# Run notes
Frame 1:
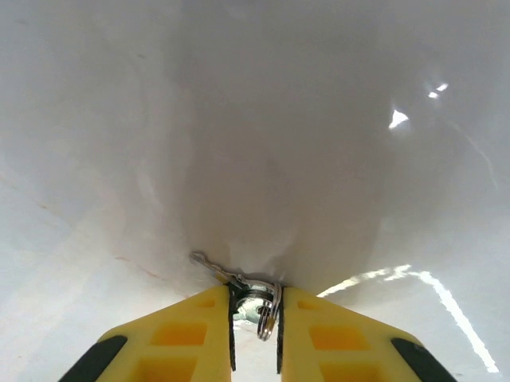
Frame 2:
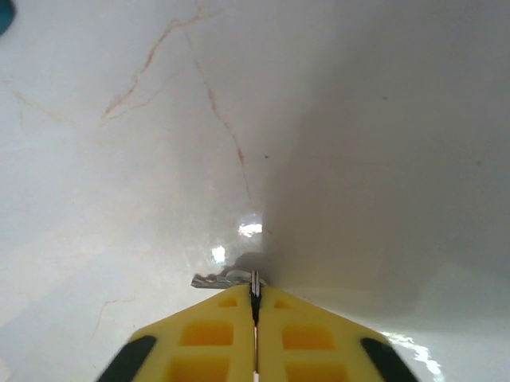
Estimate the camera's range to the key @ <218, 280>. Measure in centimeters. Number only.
10.6
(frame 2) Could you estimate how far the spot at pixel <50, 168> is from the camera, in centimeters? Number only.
11.4
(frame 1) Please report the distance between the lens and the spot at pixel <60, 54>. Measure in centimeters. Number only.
6.1
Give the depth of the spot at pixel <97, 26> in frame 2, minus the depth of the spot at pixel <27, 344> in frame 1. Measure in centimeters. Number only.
-4.1
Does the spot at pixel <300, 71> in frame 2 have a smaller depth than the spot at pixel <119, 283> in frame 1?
Yes
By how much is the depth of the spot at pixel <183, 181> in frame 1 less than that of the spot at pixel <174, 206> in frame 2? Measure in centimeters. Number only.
2.5
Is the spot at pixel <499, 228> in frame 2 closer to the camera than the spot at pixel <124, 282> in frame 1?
Yes
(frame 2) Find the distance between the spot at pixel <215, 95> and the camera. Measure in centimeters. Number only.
7.8
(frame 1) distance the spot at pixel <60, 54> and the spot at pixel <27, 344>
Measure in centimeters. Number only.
12.0
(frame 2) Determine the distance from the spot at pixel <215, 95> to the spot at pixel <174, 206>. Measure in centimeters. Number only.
3.9
